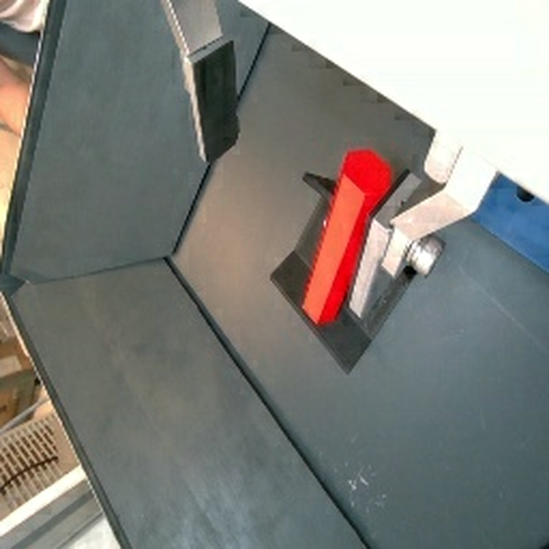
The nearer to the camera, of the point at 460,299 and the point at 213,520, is the point at 460,299.
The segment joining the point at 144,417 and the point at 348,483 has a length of 265 mm.
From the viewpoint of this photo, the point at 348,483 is 402 mm away.
